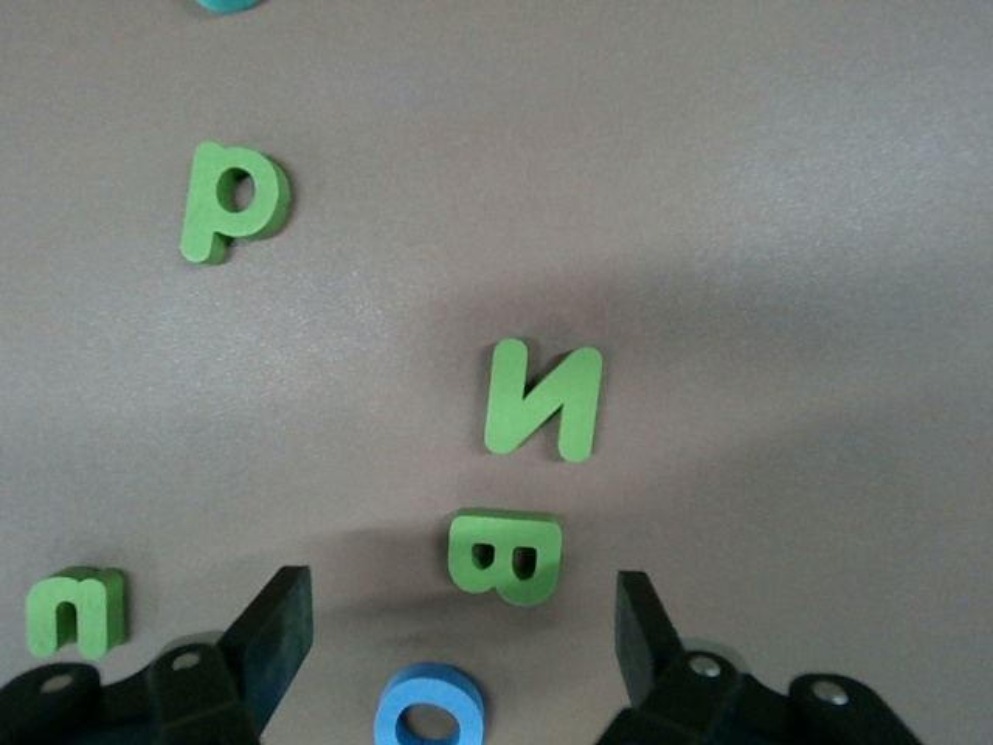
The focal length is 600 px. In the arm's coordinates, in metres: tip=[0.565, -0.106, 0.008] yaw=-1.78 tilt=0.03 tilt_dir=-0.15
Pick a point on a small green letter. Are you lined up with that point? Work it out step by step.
Small green letter: at (75, 610)
Where the gripper would land: (465, 596)
Gap right in the picture ≈ -0.117 m
Gap up in the picture ≈ -0.006 m
Picture right, in the arm's axes = (cos(yaw), sin(yaw)) = (cos(-1.78), sin(-1.78)) = (-0.208, -0.978)
Picture up, in the arm's axes = (-sin(yaw), cos(yaw)) = (0.978, -0.208)
Move = gap right · picture right + gap up · picture up = -0.117 · (-0.208, -0.978) + (-0.006) · (0.978, -0.208) = (0.018, 0.116) m
New position = tip + move = (0.565, -0.106) + (0.018, 0.116) = (0.583, 0.010) m
Distance to move = √(0.018² + 0.116²) = 0.117 m
Lined up (within 0.02 m)? 0.117 ≥ 0.02, so no
